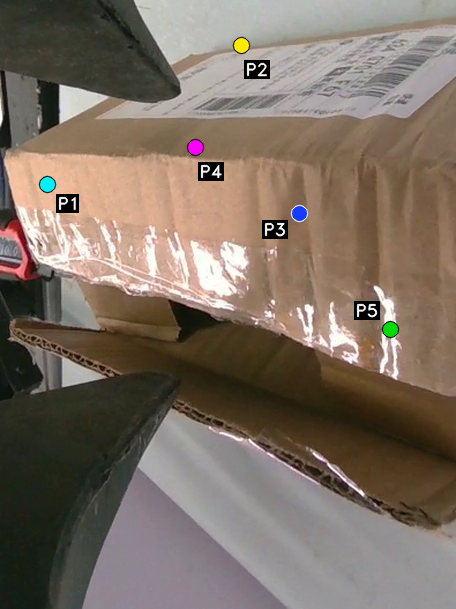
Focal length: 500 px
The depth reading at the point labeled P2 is 9.1 in.
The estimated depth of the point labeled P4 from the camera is 5.0 in.
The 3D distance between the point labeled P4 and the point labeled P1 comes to 2.6 in.
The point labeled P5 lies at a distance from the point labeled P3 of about 1.3 in.
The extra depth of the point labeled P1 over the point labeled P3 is 2.2 in.
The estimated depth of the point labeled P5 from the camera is 4.4 in.
